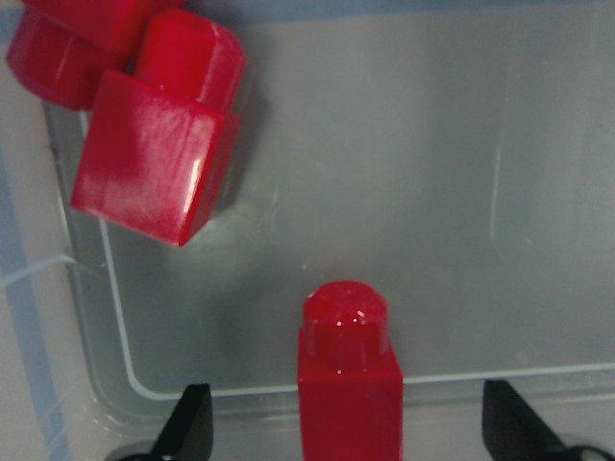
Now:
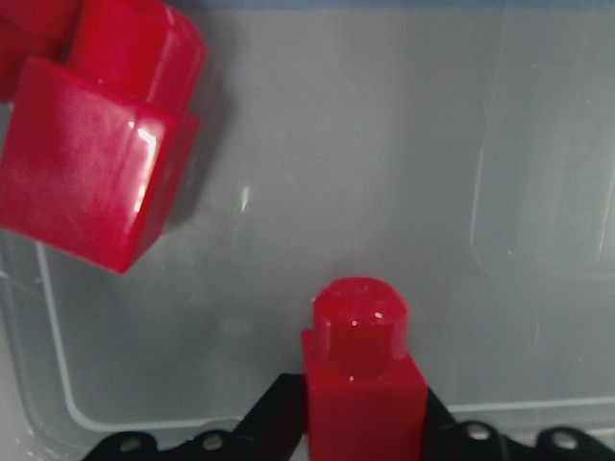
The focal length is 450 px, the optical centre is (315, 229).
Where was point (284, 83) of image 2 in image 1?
[313, 83]
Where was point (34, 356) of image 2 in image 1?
[98, 333]
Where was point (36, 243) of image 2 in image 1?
[102, 231]
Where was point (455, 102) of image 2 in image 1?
[468, 94]
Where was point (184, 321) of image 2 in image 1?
[229, 299]
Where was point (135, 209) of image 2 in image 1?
[191, 193]
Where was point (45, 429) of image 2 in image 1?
[108, 399]
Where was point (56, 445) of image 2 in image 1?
[117, 413]
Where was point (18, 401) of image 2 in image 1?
[85, 373]
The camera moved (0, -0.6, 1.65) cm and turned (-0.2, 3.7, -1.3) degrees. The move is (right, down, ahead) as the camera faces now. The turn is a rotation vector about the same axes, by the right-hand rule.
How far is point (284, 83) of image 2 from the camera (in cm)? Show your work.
In image 1: (313, 83)
Lens distortion: small
Without the rotation = (313, 83) rotated by (0.2, -3.7, 1.3) degrees = (287, 81)
Disparity in x = 287 − 284 = 3 px, too small to triangulate
Estimated depth ≈ 13.2 cm
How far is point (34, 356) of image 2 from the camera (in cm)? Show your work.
In image 1: (98, 333)
Lens distortion: small
Without the rotation = (98, 333) rotated by (0.2, -3.7, 1.3) degrees = (59, 329)
Disparity in y = 329 − 356 = -27 px
Pixels from centre = 329 − 229 = 100 px
Depth = (focal length × move down − pixels from centre × move ahead) ÷ disparity = (450 × (-0.6) − 100 × 1.65) ÷ (-27) = (-270 − 165) ÷ (-27) = -435 ÷ (-27) = 16.1 cm
